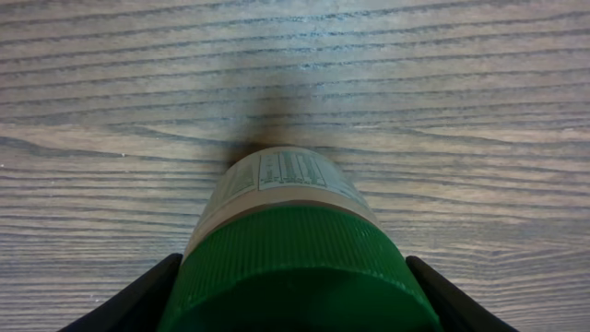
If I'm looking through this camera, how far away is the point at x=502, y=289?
About 7.3 inches.
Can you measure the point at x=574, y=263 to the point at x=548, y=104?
About 4.1 inches.
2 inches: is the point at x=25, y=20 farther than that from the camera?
Yep.
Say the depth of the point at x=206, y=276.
About 2.4 inches.
